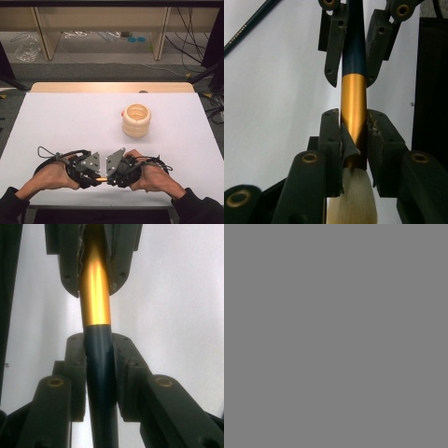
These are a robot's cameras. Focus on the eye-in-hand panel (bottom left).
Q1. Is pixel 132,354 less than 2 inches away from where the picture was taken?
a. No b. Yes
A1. a.

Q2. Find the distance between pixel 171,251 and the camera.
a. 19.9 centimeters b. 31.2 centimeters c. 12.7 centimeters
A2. a.

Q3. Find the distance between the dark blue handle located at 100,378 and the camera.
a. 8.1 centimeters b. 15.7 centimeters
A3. a.

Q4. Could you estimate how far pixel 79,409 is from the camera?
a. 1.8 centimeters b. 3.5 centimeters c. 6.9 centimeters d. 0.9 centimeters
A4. c.

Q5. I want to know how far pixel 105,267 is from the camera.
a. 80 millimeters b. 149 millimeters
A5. a.

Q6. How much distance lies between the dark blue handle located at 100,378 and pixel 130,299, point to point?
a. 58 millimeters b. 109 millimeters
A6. b.

